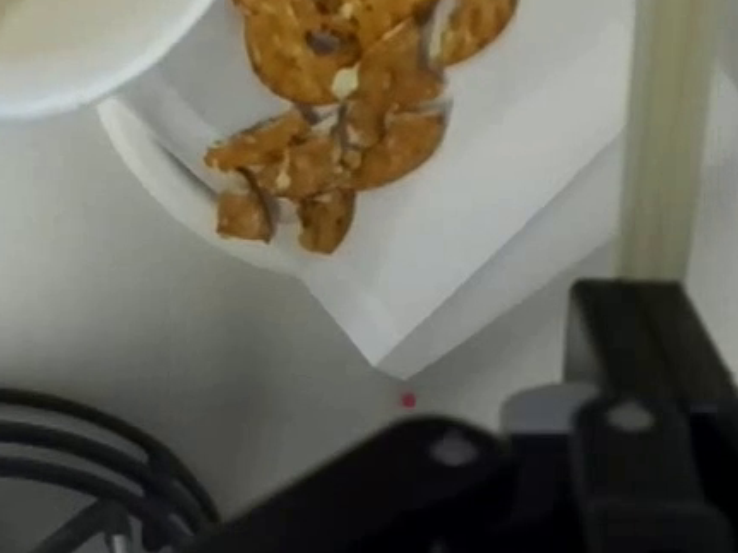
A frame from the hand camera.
Between the point at (721, 209) and the point at (255, 440), how far is it? Give it in centimetres. Tell me briefly. -> That's roughly 16.1 centimeters.
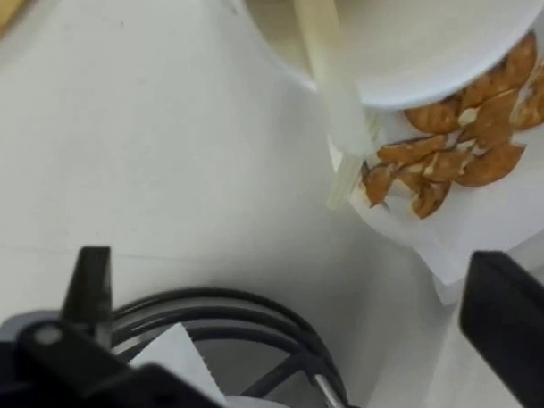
Between the white paper cup at pixel (445, 4) and the point at (302, 308), how far is it? Give it in centimetres. Tell me briefly. -> That's roughly 17.6 centimeters.
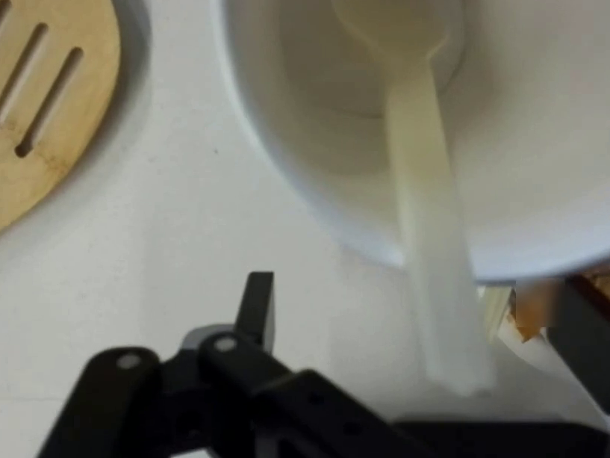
Between the point at (461, 245) and the plastic fork at pixel (425, 176), how far is it? Give it in centimetres. Tell me briefly. -> That's roughly 1.7 centimeters.
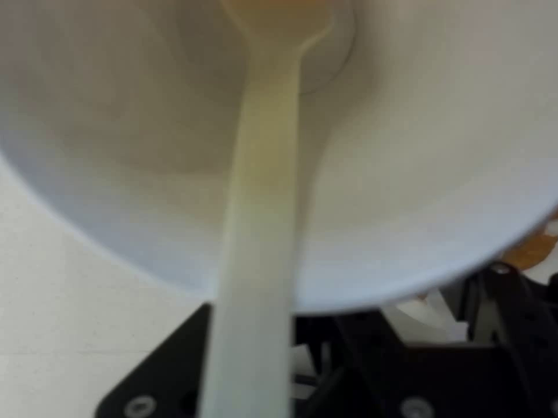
Between the point at (296, 241) and the white paper cup at pixel (428, 192), how far is it? Give it in centimetres. Tell me briefly. -> That's roughly 2.6 centimeters.
